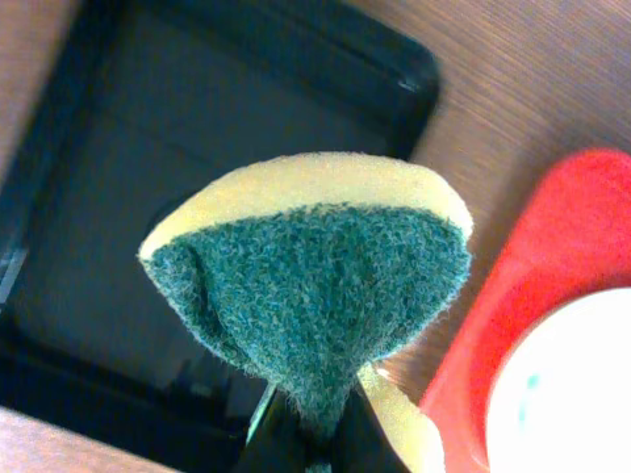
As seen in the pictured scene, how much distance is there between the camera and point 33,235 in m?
0.25

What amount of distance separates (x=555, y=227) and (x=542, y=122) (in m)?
0.07

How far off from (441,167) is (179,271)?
0.781 ft

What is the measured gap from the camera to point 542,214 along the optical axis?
0.942ft

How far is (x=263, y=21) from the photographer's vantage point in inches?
10.02

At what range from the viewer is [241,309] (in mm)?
72

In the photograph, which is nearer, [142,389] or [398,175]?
[398,175]

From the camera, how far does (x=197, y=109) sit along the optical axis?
0.26 meters

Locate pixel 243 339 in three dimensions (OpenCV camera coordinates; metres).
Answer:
(-0.012, 0.018, 0.074)

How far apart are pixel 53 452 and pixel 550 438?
0.34m

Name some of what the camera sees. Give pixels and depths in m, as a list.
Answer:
- soft sponge (310, 297): 0.068 m

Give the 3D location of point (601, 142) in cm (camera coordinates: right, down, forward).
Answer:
(19.8, -6.5, 28.9)

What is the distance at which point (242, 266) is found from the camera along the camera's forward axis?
0.226ft

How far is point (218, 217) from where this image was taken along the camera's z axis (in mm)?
69

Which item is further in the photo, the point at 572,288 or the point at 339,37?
the point at 572,288

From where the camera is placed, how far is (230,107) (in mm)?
259

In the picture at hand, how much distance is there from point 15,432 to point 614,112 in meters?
0.45

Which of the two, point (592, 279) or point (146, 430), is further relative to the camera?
point (592, 279)
